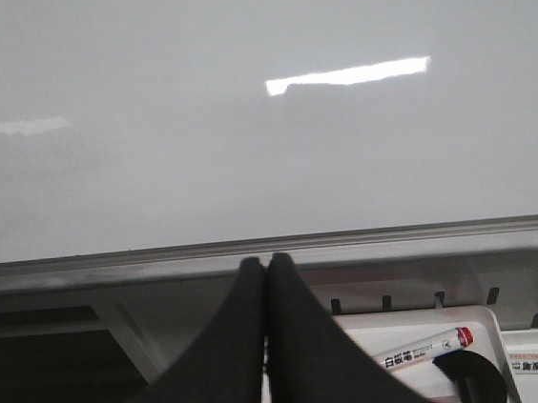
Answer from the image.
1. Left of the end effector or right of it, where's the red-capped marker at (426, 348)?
right
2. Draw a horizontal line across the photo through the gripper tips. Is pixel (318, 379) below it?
yes
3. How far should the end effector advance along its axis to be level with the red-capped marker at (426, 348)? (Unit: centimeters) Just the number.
20.2
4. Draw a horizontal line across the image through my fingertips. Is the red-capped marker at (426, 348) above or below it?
below
